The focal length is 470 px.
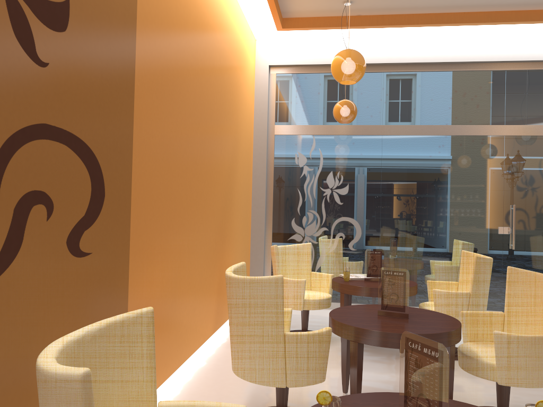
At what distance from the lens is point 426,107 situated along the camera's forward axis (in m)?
6.59

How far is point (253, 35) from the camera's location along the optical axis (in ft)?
21.9

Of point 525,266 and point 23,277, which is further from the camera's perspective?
point 525,266

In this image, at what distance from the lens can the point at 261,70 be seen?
6.84 metres

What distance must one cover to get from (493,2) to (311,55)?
7.81 ft

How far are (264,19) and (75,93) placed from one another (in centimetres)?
442

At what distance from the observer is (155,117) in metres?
3.18

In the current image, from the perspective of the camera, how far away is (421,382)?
1.43m

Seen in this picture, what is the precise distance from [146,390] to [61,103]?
1295mm

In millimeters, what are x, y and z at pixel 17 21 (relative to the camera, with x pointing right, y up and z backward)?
(-978, 699, -1809)

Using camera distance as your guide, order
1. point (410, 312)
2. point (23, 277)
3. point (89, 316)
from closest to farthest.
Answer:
1. point (23, 277)
2. point (89, 316)
3. point (410, 312)

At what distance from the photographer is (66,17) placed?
83.8 inches

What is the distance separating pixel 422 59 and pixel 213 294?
432cm

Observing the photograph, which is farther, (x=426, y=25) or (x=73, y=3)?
(x=426, y=25)

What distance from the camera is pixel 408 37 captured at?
655 centimetres

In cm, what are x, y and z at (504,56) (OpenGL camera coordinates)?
(315, 199, -637)

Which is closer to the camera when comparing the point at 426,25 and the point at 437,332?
the point at 437,332

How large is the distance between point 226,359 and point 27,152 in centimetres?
301

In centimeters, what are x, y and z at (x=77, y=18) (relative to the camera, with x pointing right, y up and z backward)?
(-92, 87, -222)

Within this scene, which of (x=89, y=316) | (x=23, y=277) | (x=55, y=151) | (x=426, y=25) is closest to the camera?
(x=23, y=277)

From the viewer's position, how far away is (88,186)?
236 centimetres

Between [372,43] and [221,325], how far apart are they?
171 inches

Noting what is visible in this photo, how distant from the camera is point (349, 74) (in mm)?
3917
